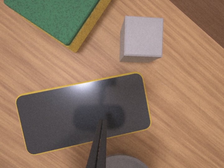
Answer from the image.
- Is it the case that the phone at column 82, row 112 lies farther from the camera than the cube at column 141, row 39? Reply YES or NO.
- YES
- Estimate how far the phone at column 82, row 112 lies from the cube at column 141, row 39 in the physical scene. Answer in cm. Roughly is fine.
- 10 cm
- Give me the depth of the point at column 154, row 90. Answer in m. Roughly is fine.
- 0.14 m
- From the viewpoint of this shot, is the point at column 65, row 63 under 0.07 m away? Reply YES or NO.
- NO
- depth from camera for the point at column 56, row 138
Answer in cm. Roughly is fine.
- 13 cm
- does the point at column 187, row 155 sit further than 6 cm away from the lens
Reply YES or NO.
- YES
